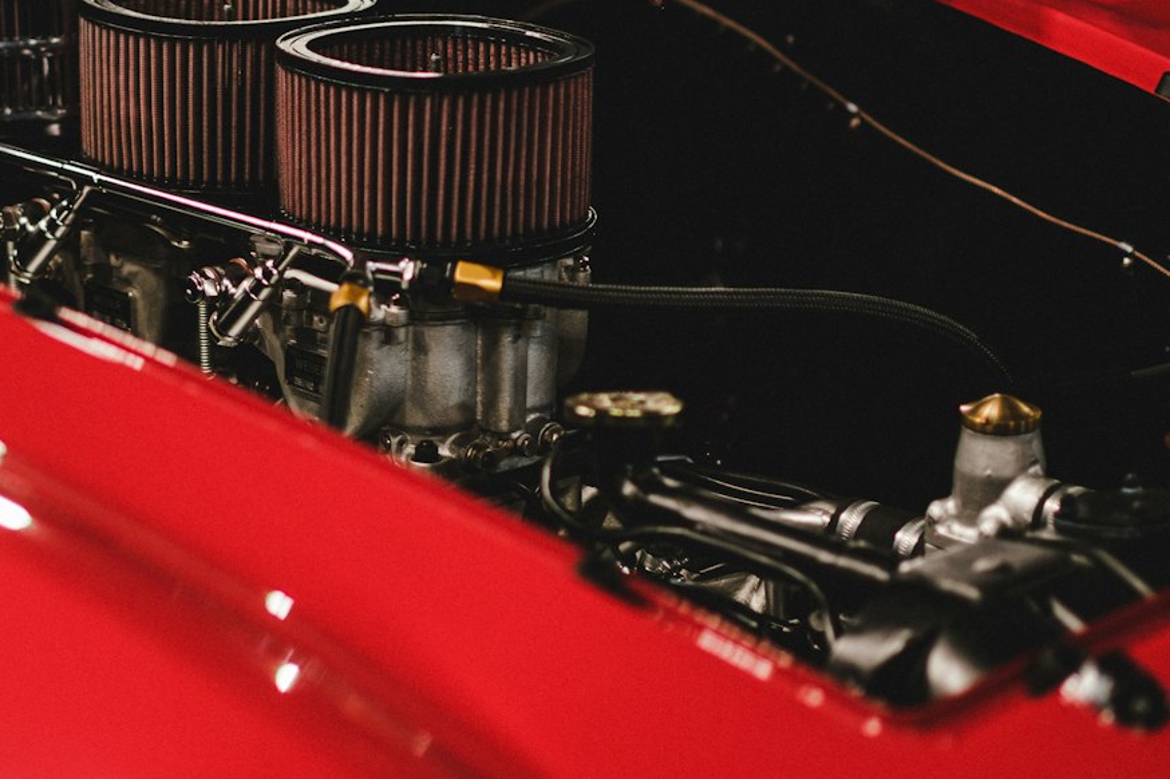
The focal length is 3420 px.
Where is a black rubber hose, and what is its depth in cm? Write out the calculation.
Location: (754, 301)
Edge pixels: (504, 280), (993, 350)
Size in the image = √((993 - 504)² + (350 - 280)²) = 494 px
Actual size ≈ 21.9 cm
Distance = focal length · actual size / size in the image = 3420 · 21.9 / 494 = 151.6 cm
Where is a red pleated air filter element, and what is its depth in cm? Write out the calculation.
Location: (435, 134)
Edge pixels: (277, 121), (589, 145)
Size in the image = √((589 - 277)² + (145 - 121)²) = 313 px
Actual size ≈ 14.0 cm
Distance = focal length · actual size / size in the image = 3420 · 14.0 / 313 = 153.0 cm
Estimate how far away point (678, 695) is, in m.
1.287
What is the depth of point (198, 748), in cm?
129.1
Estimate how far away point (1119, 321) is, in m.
1.651
